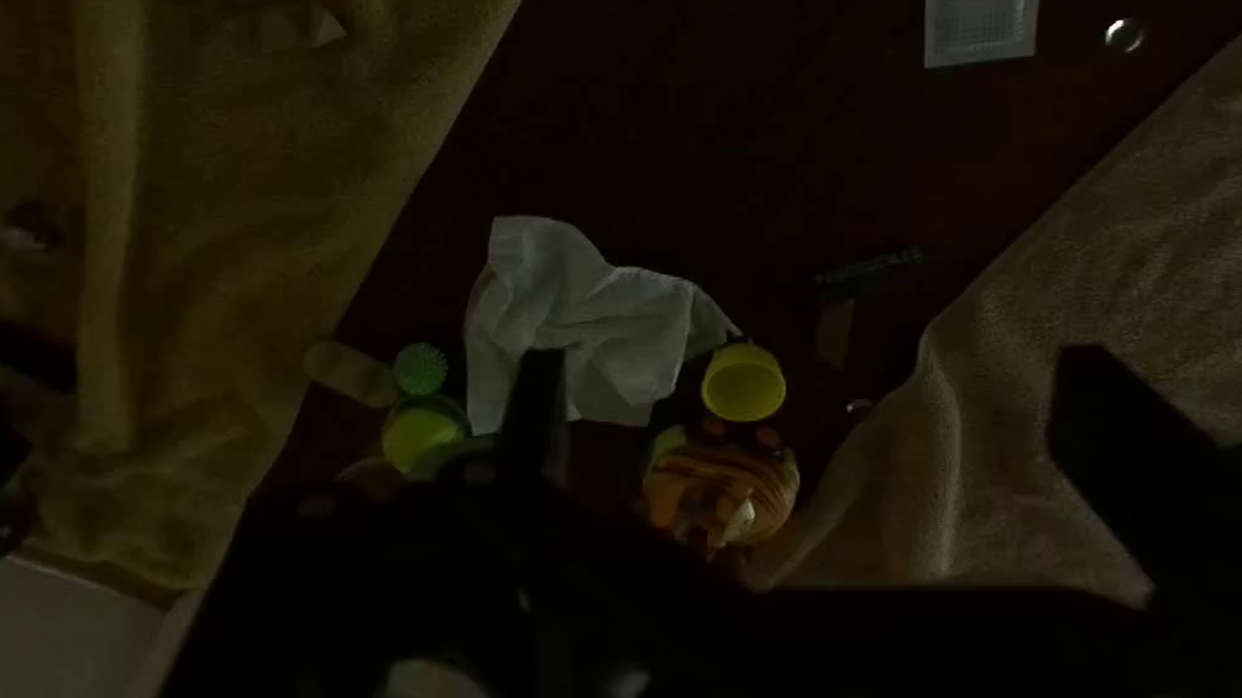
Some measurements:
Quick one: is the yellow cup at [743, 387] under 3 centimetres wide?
No.

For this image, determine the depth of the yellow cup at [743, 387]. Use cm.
65.6 centimetres.

